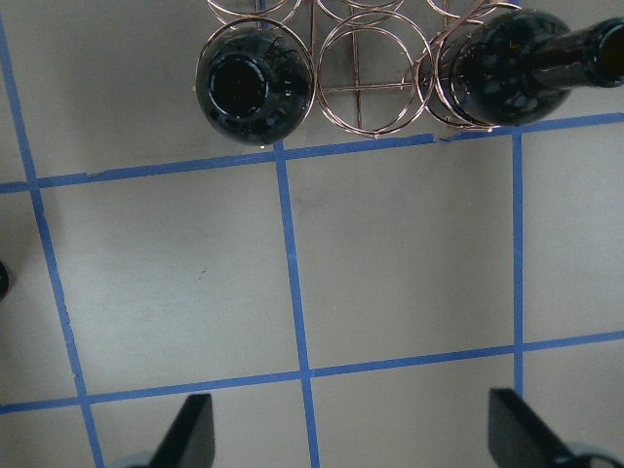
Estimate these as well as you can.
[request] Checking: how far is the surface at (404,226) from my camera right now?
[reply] Estimated at 46.5 cm.
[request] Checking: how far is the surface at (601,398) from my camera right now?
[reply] Estimated at 51.7 cm.
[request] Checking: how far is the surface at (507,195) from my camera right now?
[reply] Estimated at 46.2 cm.
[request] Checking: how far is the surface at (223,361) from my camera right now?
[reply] Estimated at 48.9 cm.
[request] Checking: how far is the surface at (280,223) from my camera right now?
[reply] Estimated at 46.0 cm.
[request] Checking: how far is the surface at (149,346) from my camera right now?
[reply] Estimated at 48.2 cm.
